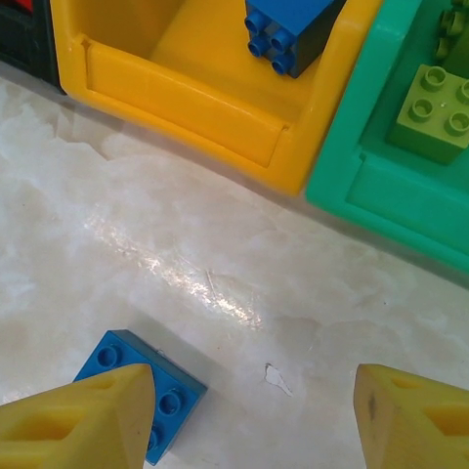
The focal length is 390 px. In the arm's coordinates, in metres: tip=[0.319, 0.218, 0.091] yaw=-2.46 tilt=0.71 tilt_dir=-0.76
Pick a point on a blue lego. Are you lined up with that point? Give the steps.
Blue lego: at (289, 29)
Where the gripper would land if lowered vertically: (273, 363)
Gap right in the picture ~ 0.012 m
Gap up in the picture ~ 0.140 m
Picture right, in the arm's axes = (cos(yaw), sin(yaw)) = (cos(-2.46), sin(-2.46)) = (-0.777, -0.630)
Picture up, in the arm's axes = (-sin(yaw), cos(yaw)) = (0.630, -0.777)
Move = gap right * picture right + gap up * picture up = 0.012 * (-0.777, -0.630) + 0.140 * (0.630, -0.777) = (0.079, -0.116) m
New position = tip + move = (0.319, 0.218) + (0.079, -0.116) = (0.398, 0.102) m
Length of the move = sqrt(0.079**2 + (-0.116)**2) = 0.140 m
Lined up (within 0.02 m)? 0.140 >= 0.02, so no
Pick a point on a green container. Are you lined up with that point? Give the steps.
Green container: at (426, 204)
Where the gripper would land if lowered vertically: (273, 363)
Gap right in the picture ~ 0.059 m
Gap up in the picture ~ 0.057 m
Picture right, in the arm's axes = (cos(yaw), sin(yaw)) = (cos(-2.46), sin(-2.46)) = (-0.777, -0.630)
Picture up, in the arm's axes = (-sin(yaw), cos(yaw)) = (0.630, -0.777)
Move = gap right * picture right + gap up * picture up = 0.059 * (-0.777, -0.630) + 0.057 * (0.630, -0.777) = (-0.010, -0.081) m
New position = tip + move = (0.319, 0.218) + (-0.010, -0.081) = (0.309, 0.137) m
Length of the move = sqrt((-0.010)**2 + (-0.081)**2) = 0.082 m
Lined up (within 0.02 m)? 0.082 >= 0.02, so no
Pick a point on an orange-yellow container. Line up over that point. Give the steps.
Orange-yellow container: at (191, 63)
Where the gripper would land if lowered vertically: (273, 363)
Gap right in the picture ~ -0.040 m
Gap up in the picture ~ 0.151 m
Picture right, in the arm's axes = (cos(yaw), sin(yaw)) = (cos(-2.46), sin(-2.46)) = (-0.777, -0.630)
Picture up, in the arm's axes = (-sin(yaw), cos(yaw)) = (0.630, -0.777)
Move = gap right * picture right + gap up * picture up = -0.040 * (-0.777, -0.630) + 0.151 * (0.630, -0.777) = (0.126, -0.092) m
New position = tip + move = (0.319, 0.218) + (0.126, -0.092) = (0.445, 0.126) m
Length of the move = sqrt(0.126**2 + (-0.092)**2) = 0.156 m
Lined up before the move (within 0.02 m)? 0.156 >= 0.02, so no
